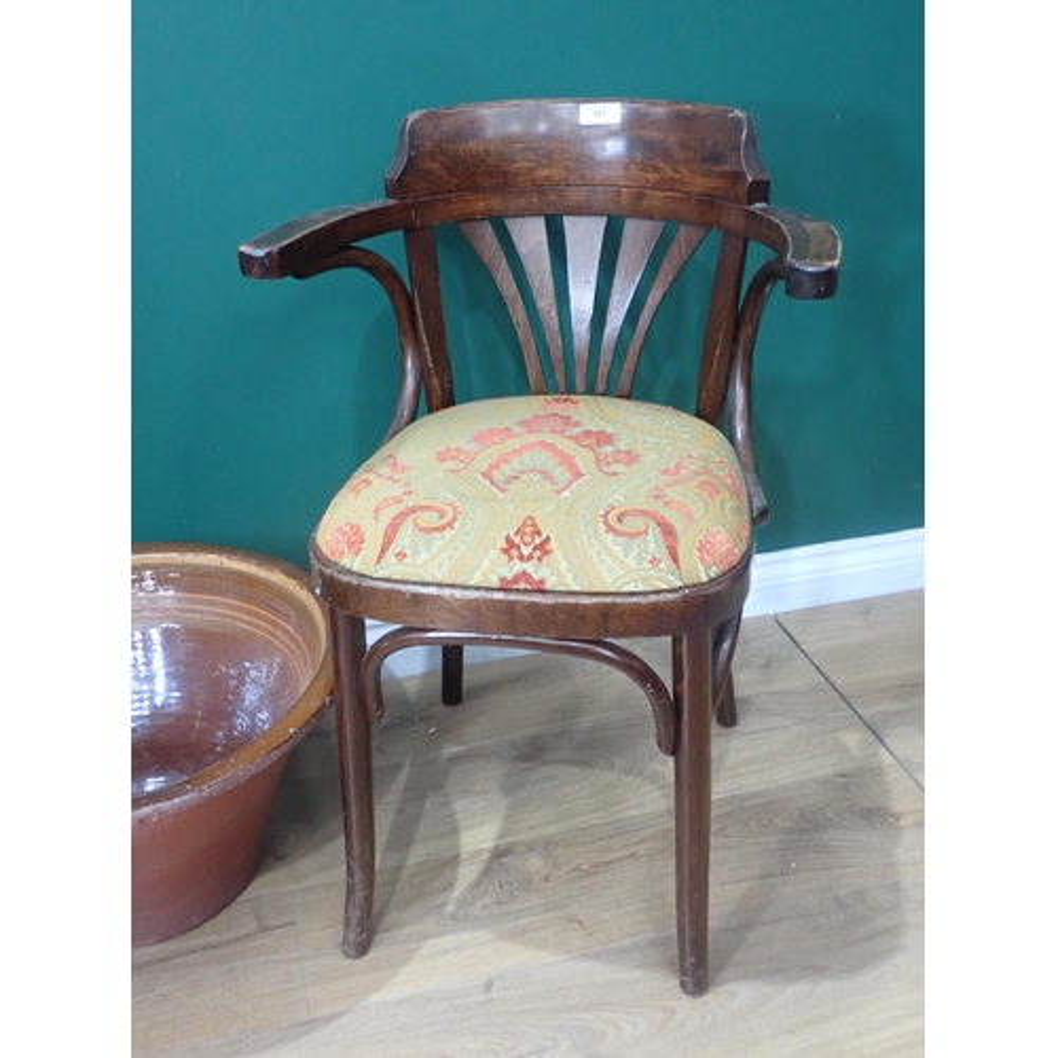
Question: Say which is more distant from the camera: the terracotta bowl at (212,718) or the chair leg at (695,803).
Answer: terracotta bowl

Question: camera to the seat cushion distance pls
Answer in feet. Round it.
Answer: 5

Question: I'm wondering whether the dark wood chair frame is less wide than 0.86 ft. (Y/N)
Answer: N

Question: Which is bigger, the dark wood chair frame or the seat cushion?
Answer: dark wood chair frame

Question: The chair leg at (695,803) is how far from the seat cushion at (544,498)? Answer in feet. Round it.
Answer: 1

